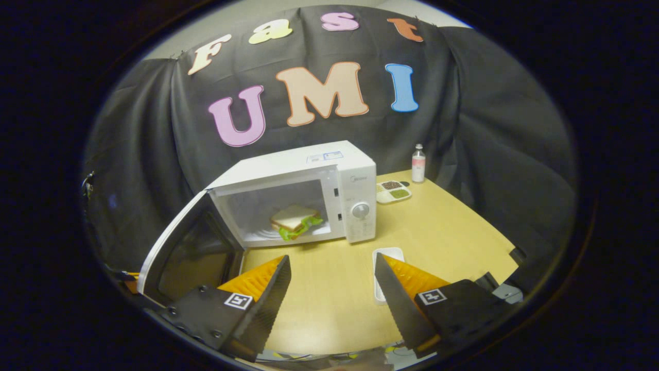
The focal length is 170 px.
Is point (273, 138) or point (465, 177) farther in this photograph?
point (465, 177)

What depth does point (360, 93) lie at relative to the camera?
0.61 m

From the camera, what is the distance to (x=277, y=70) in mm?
512

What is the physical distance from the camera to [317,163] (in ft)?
1.25

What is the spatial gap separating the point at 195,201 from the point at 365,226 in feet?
1.42

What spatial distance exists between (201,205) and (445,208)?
756 mm

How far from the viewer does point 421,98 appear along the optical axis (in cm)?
62.8

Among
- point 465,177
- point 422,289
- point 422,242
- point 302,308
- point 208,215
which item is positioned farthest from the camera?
point 465,177

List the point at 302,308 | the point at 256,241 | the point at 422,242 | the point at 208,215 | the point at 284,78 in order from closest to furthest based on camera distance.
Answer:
1. the point at 302,308
2. the point at 208,215
3. the point at 422,242
4. the point at 256,241
5. the point at 284,78

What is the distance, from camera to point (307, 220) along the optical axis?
0.45 m

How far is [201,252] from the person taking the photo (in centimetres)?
25.8

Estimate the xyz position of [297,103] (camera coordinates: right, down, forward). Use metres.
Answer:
(-0.139, -0.416, 0.612)

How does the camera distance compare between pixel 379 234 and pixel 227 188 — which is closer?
pixel 227 188

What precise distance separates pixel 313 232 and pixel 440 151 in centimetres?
87.4

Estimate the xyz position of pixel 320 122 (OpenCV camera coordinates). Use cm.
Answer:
(-4.3, -33.0, 66.9)

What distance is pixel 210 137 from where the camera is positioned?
626 mm

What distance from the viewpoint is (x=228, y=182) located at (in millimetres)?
370

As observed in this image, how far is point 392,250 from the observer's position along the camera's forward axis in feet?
1.17

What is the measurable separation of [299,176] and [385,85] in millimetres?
654

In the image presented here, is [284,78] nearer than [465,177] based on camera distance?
Yes

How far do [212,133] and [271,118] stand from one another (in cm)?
32.1

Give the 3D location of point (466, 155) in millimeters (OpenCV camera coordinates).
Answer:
(800, -229, 703)

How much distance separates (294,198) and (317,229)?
228 mm
